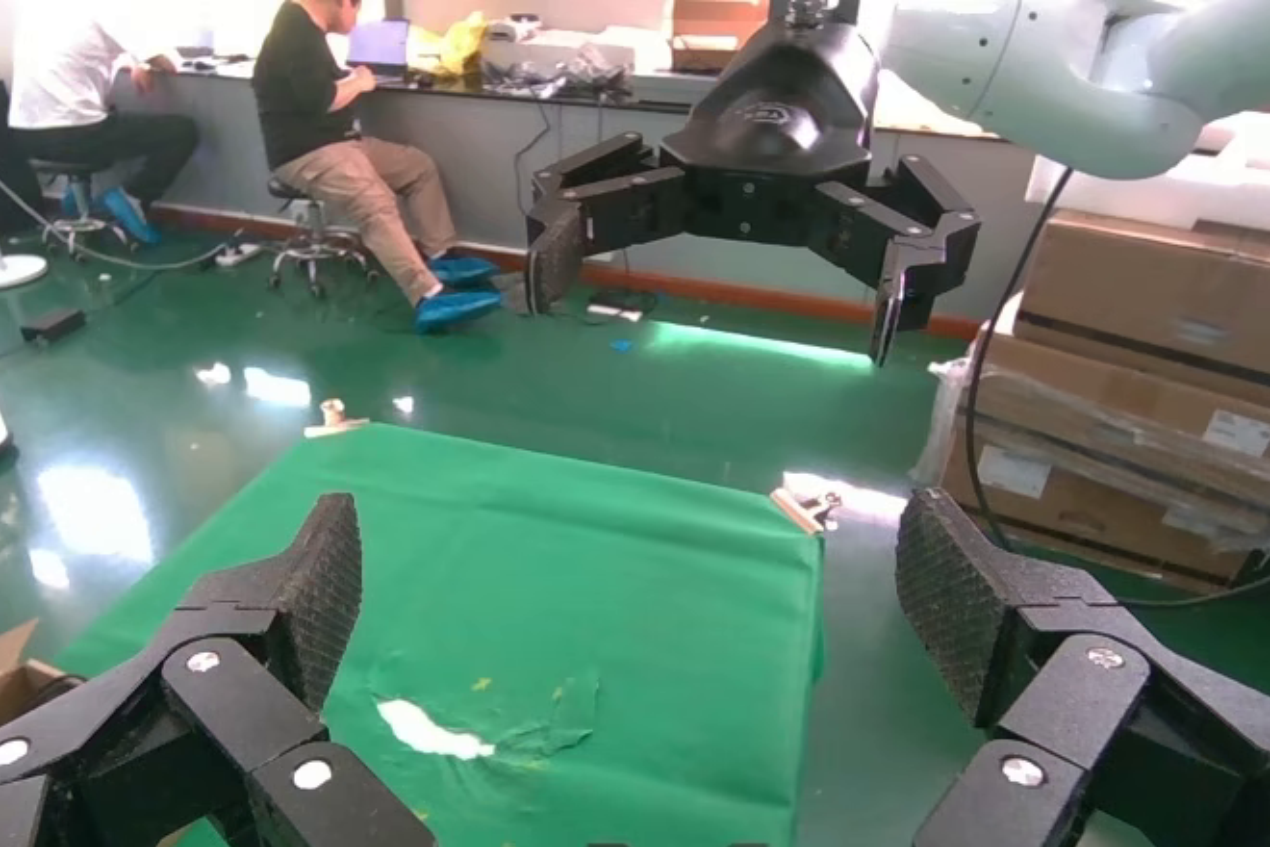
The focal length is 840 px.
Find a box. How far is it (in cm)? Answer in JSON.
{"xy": [1232, 312], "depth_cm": 159.9}
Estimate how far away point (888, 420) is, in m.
2.60
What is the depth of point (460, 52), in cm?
343.7
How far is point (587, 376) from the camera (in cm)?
282.1
